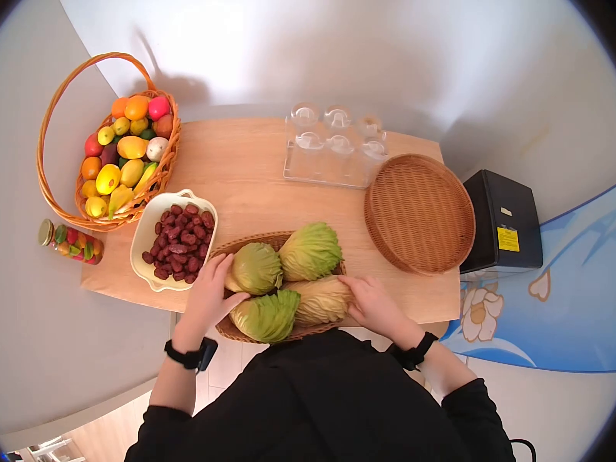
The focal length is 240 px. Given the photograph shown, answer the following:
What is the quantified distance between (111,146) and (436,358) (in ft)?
3.032

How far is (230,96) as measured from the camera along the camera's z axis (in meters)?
0.724

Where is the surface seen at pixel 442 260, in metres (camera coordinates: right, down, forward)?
(0.385, 0.081, 0.595)

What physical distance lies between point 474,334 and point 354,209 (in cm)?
92.1

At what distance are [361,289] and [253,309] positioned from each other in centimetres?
19.7

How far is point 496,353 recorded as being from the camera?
0.668 metres

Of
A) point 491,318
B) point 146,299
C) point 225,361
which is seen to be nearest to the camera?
point 146,299

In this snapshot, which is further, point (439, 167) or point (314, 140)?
point (439, 167)

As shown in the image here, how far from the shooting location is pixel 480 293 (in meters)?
0.874

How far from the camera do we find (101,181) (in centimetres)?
40.3

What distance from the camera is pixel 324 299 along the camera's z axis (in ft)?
1.404

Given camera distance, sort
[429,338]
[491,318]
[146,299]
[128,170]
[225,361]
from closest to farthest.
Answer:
[429,338] → [128,170] → [146,299] → [491,318] → [225,361]

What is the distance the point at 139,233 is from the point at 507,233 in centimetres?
99.8

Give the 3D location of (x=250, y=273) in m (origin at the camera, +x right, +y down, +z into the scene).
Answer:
(-0.103, 0.076, 0.416)

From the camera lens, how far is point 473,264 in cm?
57.3

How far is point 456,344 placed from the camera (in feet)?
3.189

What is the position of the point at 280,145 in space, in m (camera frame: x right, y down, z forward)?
(-0.080, -0.255, 0.669)

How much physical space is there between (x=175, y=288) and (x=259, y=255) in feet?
0.786

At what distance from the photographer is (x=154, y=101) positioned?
50.4cm

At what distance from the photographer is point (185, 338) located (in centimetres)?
33.0

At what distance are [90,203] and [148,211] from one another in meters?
0.172

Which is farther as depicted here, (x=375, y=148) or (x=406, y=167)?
(x=406, y=167)

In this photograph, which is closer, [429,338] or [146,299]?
[429,338]
